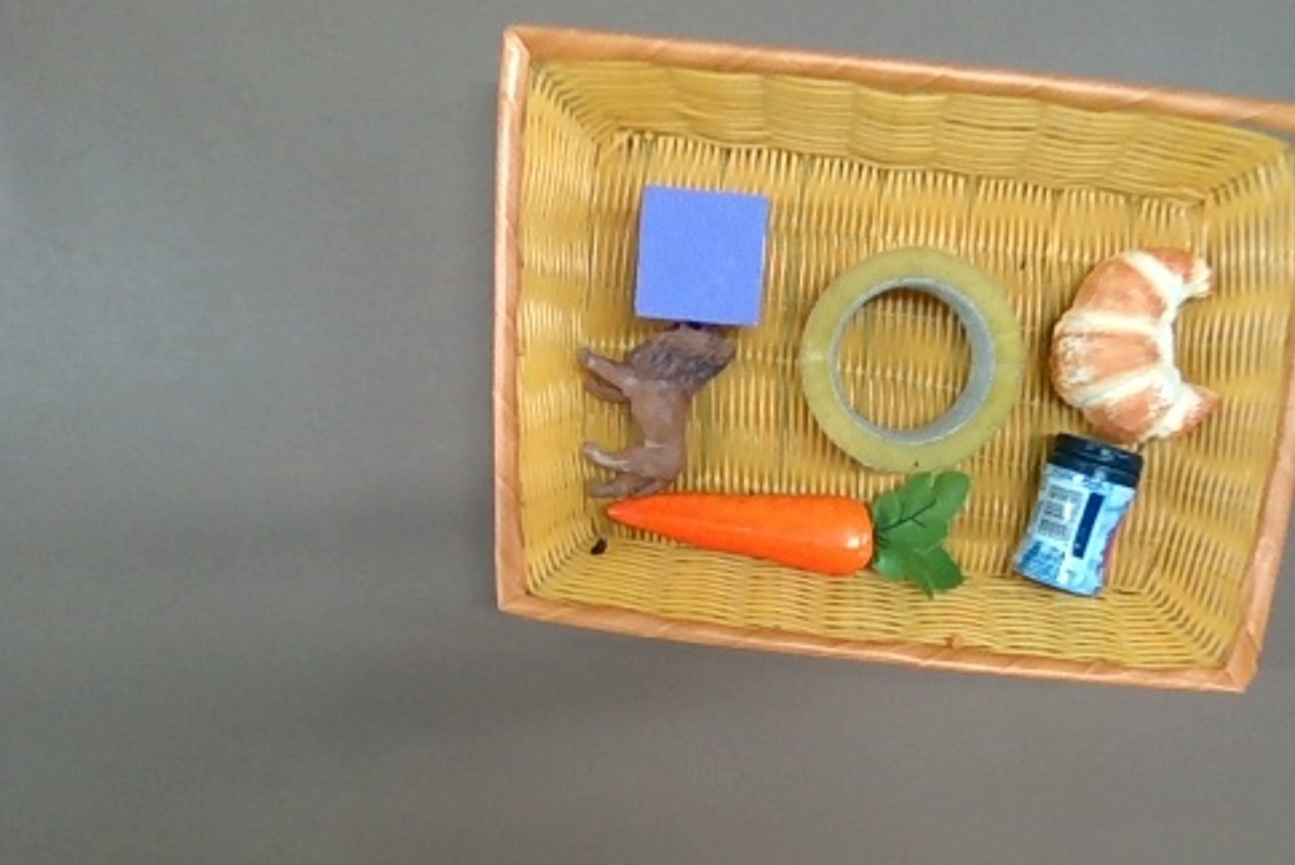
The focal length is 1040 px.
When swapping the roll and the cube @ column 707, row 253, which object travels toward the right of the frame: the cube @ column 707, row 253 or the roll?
the cube
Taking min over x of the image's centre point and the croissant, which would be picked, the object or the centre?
the centre
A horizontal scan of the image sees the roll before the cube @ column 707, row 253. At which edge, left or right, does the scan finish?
left
